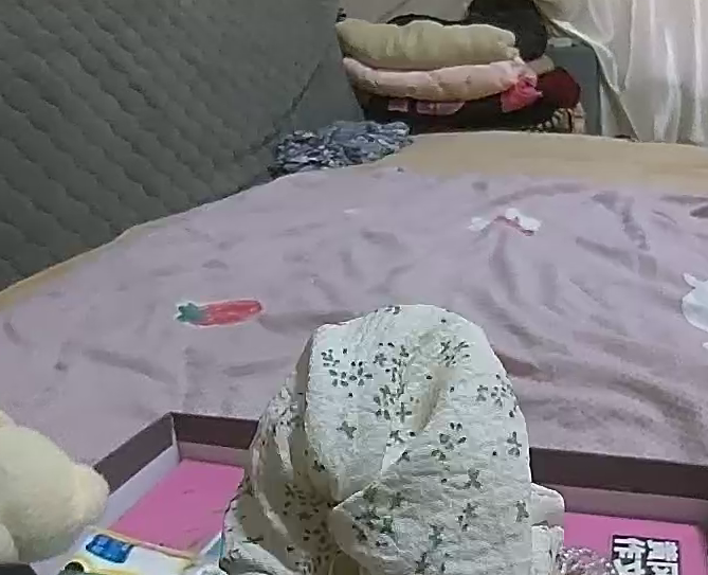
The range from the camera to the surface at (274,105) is 141 centimetres.
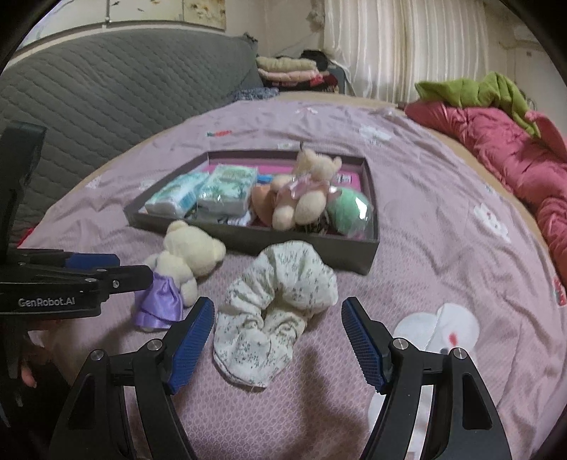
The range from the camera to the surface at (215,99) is 100 centimetres.
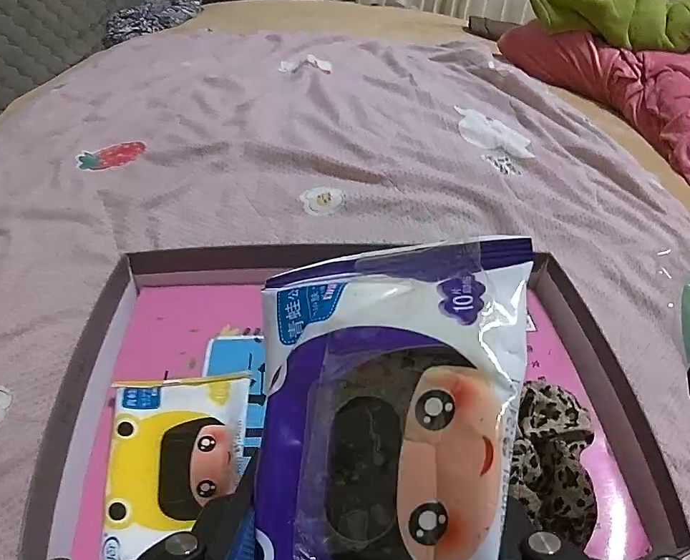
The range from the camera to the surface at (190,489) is 16 centimetres.
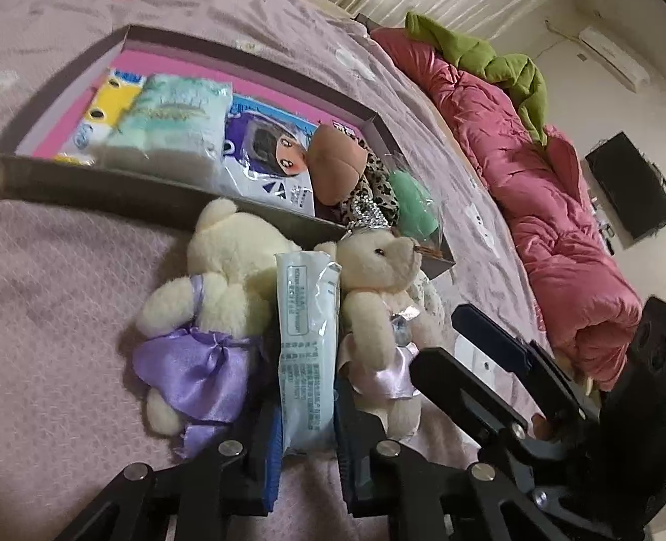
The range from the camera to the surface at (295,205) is 16 centimetres.
